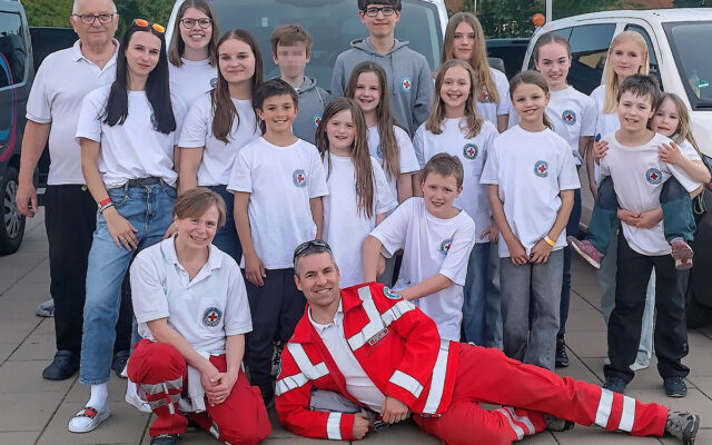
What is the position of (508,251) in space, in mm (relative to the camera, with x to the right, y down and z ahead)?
(771, 149, 4730)

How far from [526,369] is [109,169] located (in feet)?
7.20

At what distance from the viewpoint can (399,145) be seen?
15.9 feet

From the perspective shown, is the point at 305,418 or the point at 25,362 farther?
the point at 25,362

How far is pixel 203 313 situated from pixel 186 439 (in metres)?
0.59

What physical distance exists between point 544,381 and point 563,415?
0.60 feet

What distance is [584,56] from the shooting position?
720 cm

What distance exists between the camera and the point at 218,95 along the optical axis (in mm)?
4621

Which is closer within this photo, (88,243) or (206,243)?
(206,243)

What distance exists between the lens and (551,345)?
4758mm

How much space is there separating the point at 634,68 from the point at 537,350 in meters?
1.69

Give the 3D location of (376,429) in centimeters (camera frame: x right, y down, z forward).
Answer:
(9, 95, 430)

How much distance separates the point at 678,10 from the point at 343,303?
150 inches

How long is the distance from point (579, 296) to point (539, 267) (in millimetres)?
2361

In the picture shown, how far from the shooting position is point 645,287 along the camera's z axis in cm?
475

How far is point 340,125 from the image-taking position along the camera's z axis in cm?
461

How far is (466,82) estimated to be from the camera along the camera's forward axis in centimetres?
485

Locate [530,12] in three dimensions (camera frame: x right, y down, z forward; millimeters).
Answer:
(3112, -3748, 16766)

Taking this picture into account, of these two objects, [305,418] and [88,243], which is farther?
[88,243]

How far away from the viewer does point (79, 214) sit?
16.1 ft

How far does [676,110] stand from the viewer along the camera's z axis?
184 inches
